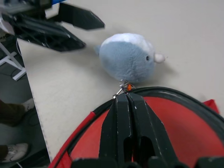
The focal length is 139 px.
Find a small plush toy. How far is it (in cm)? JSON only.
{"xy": [129, 59], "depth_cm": 17.1}
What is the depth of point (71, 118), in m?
0.197
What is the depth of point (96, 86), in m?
0.224
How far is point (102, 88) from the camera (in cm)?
21.9
